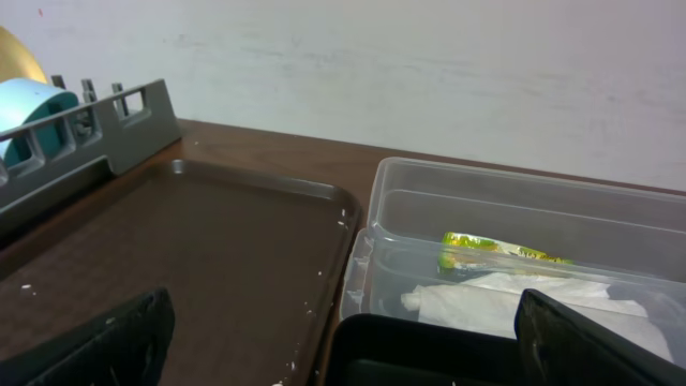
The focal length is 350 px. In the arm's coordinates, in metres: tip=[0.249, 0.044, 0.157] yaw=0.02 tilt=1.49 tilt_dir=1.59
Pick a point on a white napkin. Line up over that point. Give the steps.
White napkin: at (467, 307)
Going straight down, the gripper lands: below the picture
Error right in the picture ≈ 0.107 m
Error up in the picture ≈ 0.135 m
Picture right, in the arm's axes = (cos(yaw), sin(yaw)) = (cos(0.02), sin(0.02)) = (1.000, 0.020)
Picture up, in the arm's axes = (-sin(yaw), cos(yaw)) = (-0.020, 1.000)
Move = error right × picture right + error up × picture up = 0.107 × (1.000, 0.020) + 0.135 × (-0.020, 1.000) = (0.104, 0.137) m
Goal = tip + move = (0.249, 0.044) + (0.104, 0.137) = (0.353, 0.181) m
Length of the move = √(0.104² + 0.137²) = 0.172 m
Lined up already (within 0.02 m)? 0.172 ≥ 0.02, so no
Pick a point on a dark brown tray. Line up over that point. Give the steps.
Dark brown tray: at (229, 235)
Going straight down, the gripper lands: below the picture
Error right in the picture ≈ -0.116 m
Error up in the picture ≈ 0.238 m
Picture right, in the arm's axes = (cos(yaw), sin(yaw)) = (cos(0.02), sin(0.02)) = (1.000, 0.020)
Picture up, in the arm's axes = (-sin(yaw), cos(yaw)) = (-0.020, 1.000)
Move = error right × picture right + error up × picture up = -0.116 × (1.000, 0.020) + 0.238 × (-0.020, 1.000) = (-0.121, 0.236) m
Goal = tip + move = (0.249, 0.044) + (-0.121, 0.236) = (0.128, 0.280) m
Length of the move = √((-0.121)² + 0.236²) = 0.265 m
Lined up already (within 0.02 m)? 0.265 ≥ 0.02, so no
